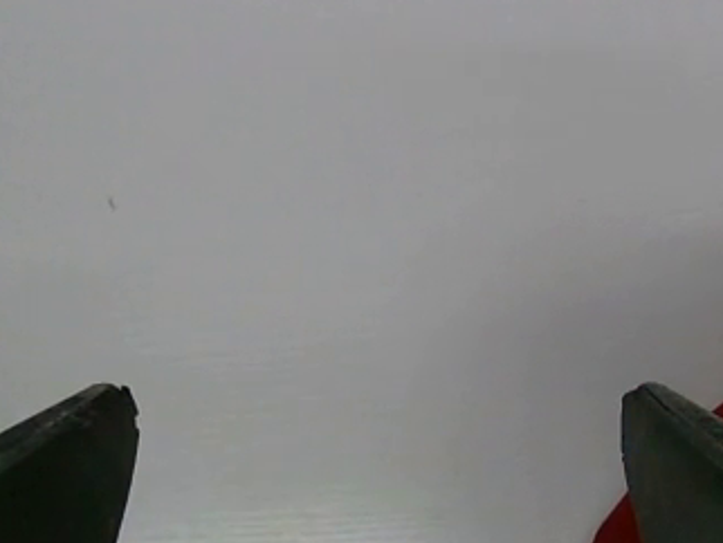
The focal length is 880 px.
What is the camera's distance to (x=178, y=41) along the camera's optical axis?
43.6 centimetres

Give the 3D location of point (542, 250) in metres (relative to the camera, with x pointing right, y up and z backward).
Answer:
(0.078, 0.009, -0.376)

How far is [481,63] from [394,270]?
0.114m

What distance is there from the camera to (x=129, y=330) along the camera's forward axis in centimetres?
37.8

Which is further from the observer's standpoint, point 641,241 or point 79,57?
point 79,57

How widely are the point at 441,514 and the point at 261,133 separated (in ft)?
0.627

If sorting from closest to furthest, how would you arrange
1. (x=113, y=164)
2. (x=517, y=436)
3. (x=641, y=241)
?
(x=517, y=436) < (x=641, y=241) < (x=113, y=164)

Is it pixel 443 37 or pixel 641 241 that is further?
pixel 443 37

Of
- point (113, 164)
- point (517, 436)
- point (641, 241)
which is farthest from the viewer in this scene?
point (113, 164)

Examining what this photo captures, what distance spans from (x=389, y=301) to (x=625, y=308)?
9.9cm

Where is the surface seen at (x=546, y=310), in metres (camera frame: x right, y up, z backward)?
(0.078, -0.017, -0.365)

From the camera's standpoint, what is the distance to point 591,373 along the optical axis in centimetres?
35.3

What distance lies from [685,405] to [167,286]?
290 mm

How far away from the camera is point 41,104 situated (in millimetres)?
428

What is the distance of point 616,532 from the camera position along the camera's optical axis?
1.052 feet

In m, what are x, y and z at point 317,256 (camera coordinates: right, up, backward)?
(-0.019, 0.006, -0.385)

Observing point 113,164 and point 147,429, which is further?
point 113,164

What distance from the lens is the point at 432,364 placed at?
36.1cm

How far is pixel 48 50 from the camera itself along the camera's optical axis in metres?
0.441

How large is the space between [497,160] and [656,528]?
28.2 cm

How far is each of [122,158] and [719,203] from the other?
27.0 cm

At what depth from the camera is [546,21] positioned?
423 millimetres

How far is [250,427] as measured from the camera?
0.357 metres
